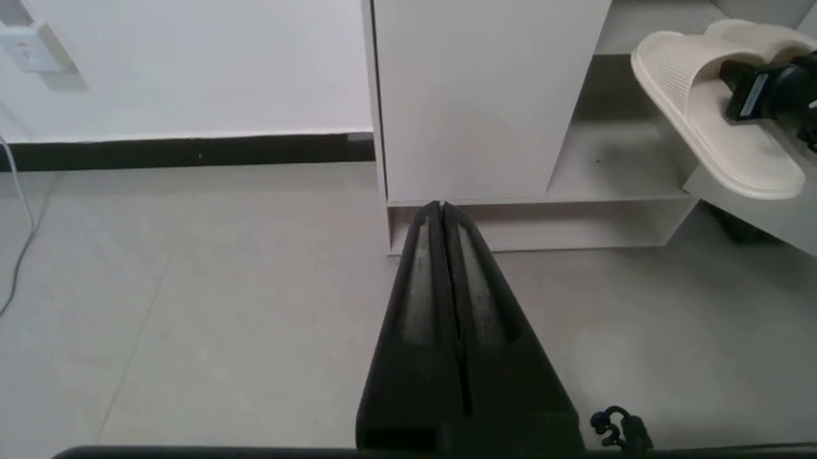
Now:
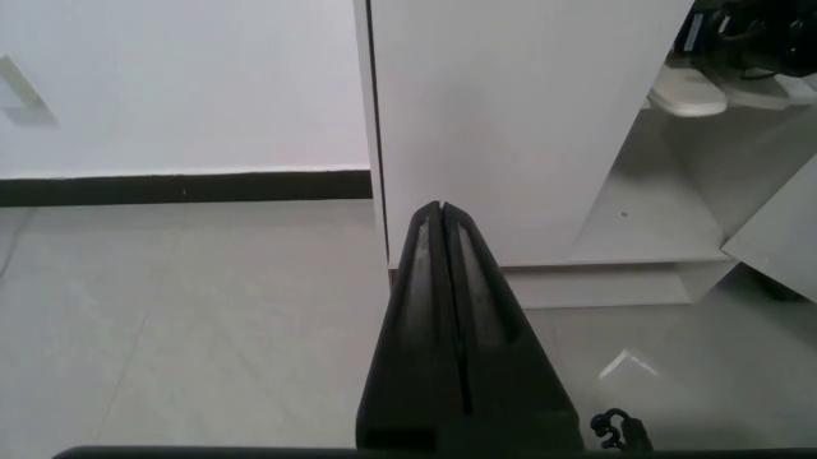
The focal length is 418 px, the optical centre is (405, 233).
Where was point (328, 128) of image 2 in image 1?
[332, 91]
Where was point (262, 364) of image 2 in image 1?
[275, 298]
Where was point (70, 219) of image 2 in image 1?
[96, 181]
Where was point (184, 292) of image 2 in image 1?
[203, 241]
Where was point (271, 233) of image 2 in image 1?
[280, 191]
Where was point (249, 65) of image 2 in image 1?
[262, 32]
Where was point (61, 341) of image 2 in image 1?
[94, 282]
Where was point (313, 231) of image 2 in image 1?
[319, 188]
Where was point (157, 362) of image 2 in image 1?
[181, 299]
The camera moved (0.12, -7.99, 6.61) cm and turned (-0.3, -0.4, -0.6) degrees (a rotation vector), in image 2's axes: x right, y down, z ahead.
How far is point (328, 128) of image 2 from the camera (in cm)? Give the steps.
In image 1: (332, 91)
Lens distortion: small
Without the rotation = (332, 91) rotated by (0.3, 0.4, 0.6) degrees = (336, 88)
Shift in y = 88 − 128 = -40 px
Pixels from centre = 88 − 233 = -145 px
Depth = (focal length × move down − pixels from centre × move ahead) / shift = (418 × (-7.99) − (-145) × 6.61) / (-40) = (-3339.82 − (-958.45)) / (-40) = -2381.37 / (-40) = 59.5 cm
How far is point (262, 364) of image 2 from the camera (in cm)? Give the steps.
In image 1: (275, 298)
Lens distortion: small
Without the rotation = (275, 298) rotated by (0.3, 0.4, 0.6) degrees = (278, 294)
Shift in y = 294 − 364 = -70 px
Pixels from centre = 294 − 233 = 61 px
Depth = (focal length × move down − pixels from centre × move ahead) / shift = (418 × (-7.99) − 61 × 6.61) / (-70) = (-3339.82 − 403.21) / (-70) = -3743.03 / (-70) = 53.5 cm
